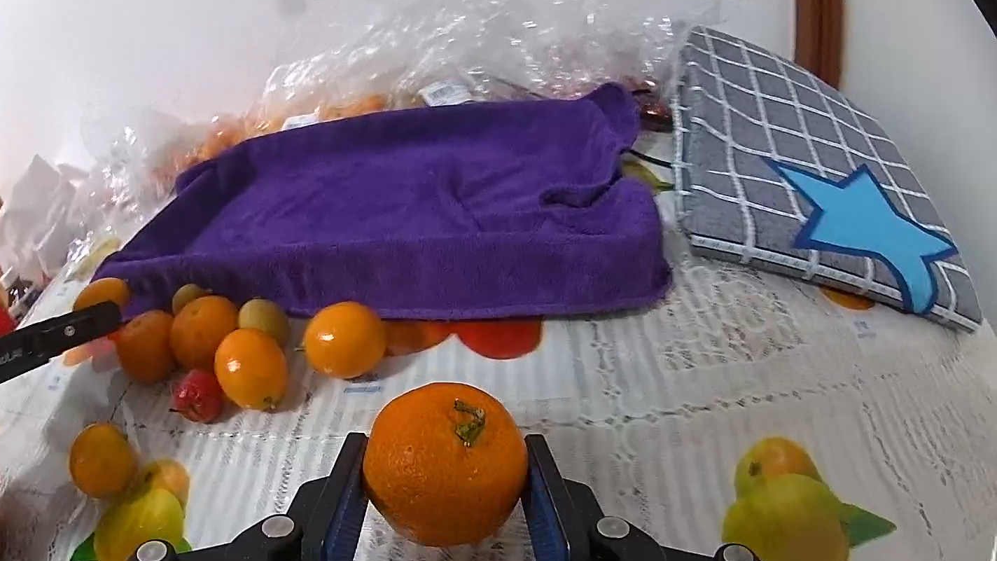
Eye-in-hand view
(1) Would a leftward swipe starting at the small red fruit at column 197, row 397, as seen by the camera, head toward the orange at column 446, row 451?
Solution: No
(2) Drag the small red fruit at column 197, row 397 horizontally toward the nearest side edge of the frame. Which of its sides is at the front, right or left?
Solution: Left
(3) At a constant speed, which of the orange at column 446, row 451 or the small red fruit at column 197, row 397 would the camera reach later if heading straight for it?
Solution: The small red fruit
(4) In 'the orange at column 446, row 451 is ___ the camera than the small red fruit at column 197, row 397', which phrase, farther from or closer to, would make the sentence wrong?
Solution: Farther from
